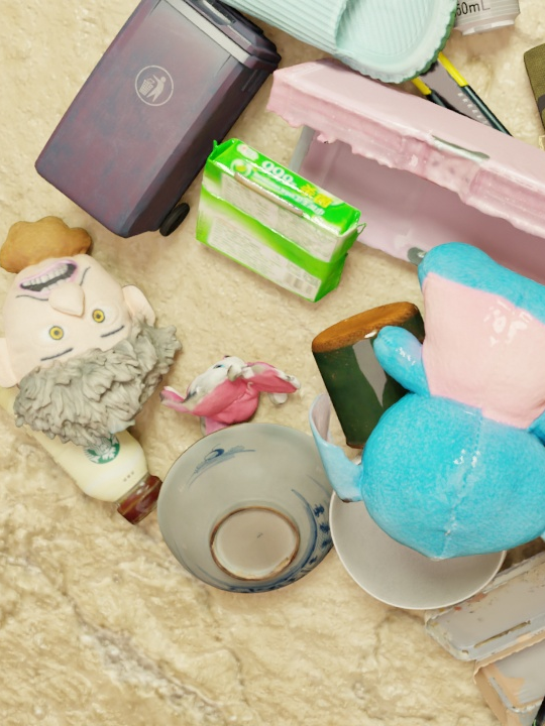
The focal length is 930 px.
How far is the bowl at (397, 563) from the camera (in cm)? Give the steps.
Edges: (328, 507), (502, 567)
Actual span ≈ 13.8 cm
Span in the image = sqrt((502 - 328)^2 + (567 - 507)^2) = 184 px
Depth = focal length * actual span / span in the image = 930 * 13.8 / 184 = 69.8 cm
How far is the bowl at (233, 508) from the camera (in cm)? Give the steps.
Edges: (156, 508), (328, 508)
Actual span ≈ 13.1 cm
Span in the image = 328 - 156 = 172 px
Depth = focal length * actual span / span in the image = 930 * 13.1 / 172 = 70.8 cm
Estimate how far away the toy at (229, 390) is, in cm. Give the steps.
Edges: (161, 395), (299, 384)
Actual span ≈ 10.5 cm
Span in the image = sqrt((299 - 161)^2 + (395 - 384)^2) = 138 px
Depth = focal length * actual span / span in the image = 930 * 10.5 / 138 = 70.8 cm
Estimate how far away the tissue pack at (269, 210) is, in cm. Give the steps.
Edges: (201, 181), (344, 262)
Actual span ≈ 11.4 cm
Span in the image = sqrt((344 - 201)^2 + (262 - 181)^2) = 164 px
Depth = focal length * actual span / span in the image = 930 * 11.4 / 164 = 64.6 cm
